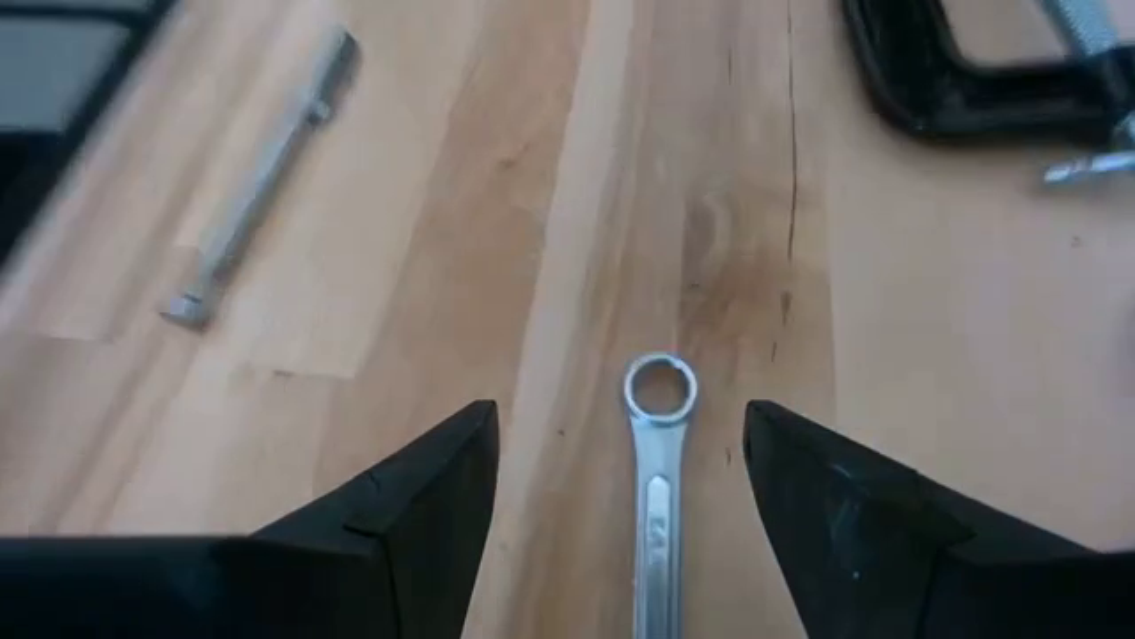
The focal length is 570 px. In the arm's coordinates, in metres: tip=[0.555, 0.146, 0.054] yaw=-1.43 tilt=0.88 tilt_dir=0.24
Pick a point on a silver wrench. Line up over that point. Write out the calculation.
Silver wrench: at (655, 480)
Where the gripper would land: (630, 478)
Offset right in the picture: about 0.006 m
Offset up in the picture: about 0.000 m
Picture right, in the arm's axes = (cos(yaw), sin(yaw)) = (cos(-1.43), sin(-1.43)) = (0.140, -0.990)
Picture up, in the arm's axes = (-sin(yaw), cos(yaw)) = (0.990, 0.140)
Move = offset right * picture right + offset up * picture up = 0.006 * (0.140, -0.990) + 0.000 * (0.990, 0.140) = (0.001, -0.006) m
Goal = tip + move = (0.555, 0.146) + (0.001, -0.006) = (0.556, 0.140) m
Distance to move = sqrt(0.001^2 + (-0.006)^2) = 0.006 m
Lined up before the move (within 0.02 m)? 0.006 < 0.02, so yes
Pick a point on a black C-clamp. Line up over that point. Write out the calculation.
Black C-clamp: at (985, 73)
Where the gripper would land: (630, 478)
Offset right in the picture: about 0.117 m
Offset up in the picture: about 0.119 m
Picture right, in the arm's axes = (cos(yaw), sin(yaw)) = (cos(-1.43), sin(-1.43)) = (0.140, -0.990)
Picture up, in the arm's axes = (-sin(yaw), cos(yaw)) = (0.990, 0.140)
Move = offset right * picture right + offset up * picture up = 0.117 * (0.140, -0.990) + 0.119 * (0.990, 0.140) = (0.134, -0.099) m
Goal = tip + move = (0.555, 0.146) + (0.134, -0.099) = (0.689, 0.047) m
Distance to move = sqrt(0.134^2 + (-0.099)^2) = 0.167 m
Lined up before the move (within 0.02 m)? 0.167 >= 0.02, so no
